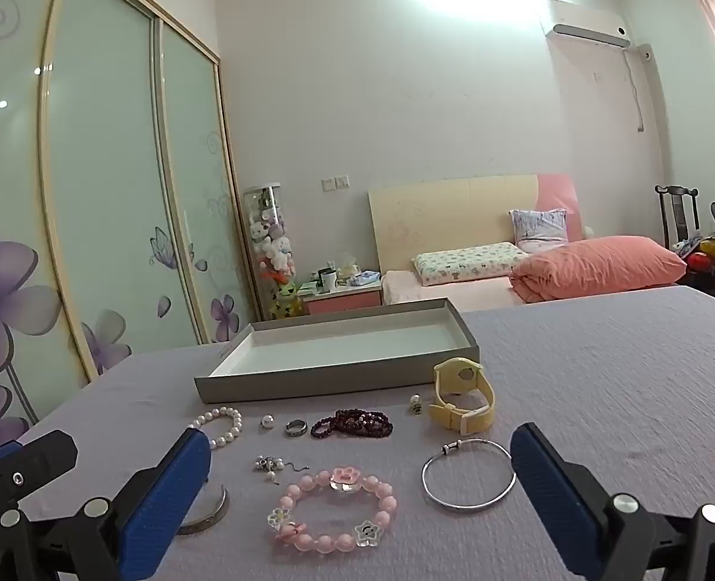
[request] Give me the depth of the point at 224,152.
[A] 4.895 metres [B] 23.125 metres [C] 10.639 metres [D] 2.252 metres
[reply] [D]
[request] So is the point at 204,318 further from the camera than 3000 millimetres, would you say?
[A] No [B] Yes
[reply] [A]
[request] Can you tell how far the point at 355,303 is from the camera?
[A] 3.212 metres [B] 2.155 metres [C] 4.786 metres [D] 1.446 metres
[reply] [B]
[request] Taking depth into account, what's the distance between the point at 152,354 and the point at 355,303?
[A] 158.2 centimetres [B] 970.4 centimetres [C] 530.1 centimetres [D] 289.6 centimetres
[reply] [A]
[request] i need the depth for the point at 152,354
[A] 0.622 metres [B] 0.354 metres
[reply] [A]
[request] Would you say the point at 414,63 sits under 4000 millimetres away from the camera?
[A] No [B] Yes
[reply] [B]
